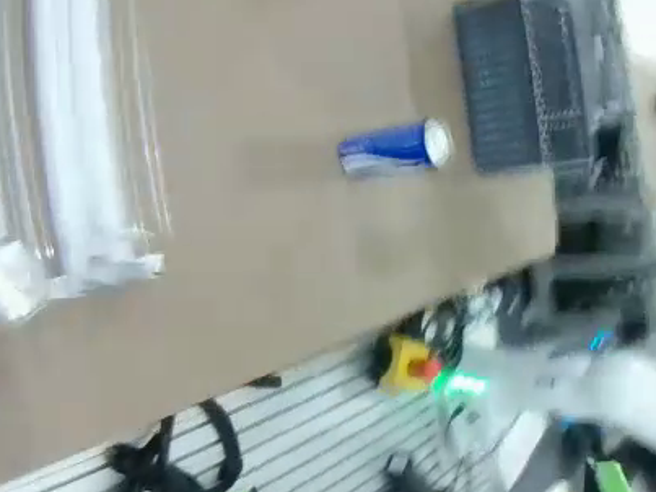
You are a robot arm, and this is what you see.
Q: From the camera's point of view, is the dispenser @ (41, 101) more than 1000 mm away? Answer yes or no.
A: no
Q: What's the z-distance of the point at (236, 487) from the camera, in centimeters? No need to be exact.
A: approximately 75 cm
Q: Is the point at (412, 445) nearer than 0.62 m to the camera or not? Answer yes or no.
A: no
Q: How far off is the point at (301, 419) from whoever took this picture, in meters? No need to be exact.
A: approximately 0.84 m
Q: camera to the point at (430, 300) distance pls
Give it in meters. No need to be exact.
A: approximately 0.85 m
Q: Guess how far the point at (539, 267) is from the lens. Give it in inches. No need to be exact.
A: approximately 116 in
